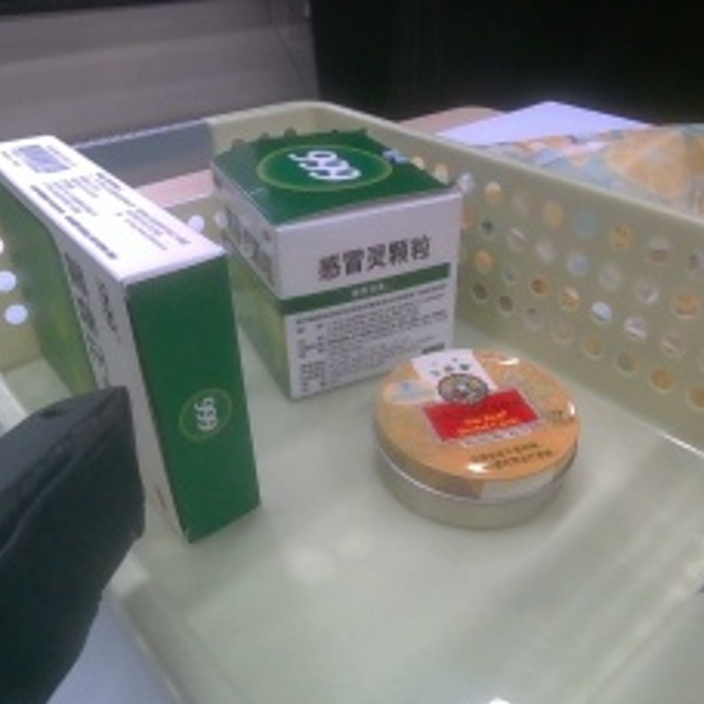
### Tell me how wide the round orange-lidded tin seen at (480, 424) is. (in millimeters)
That'd be about 65 mm.

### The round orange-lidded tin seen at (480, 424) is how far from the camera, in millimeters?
Estimated at 225 mm.

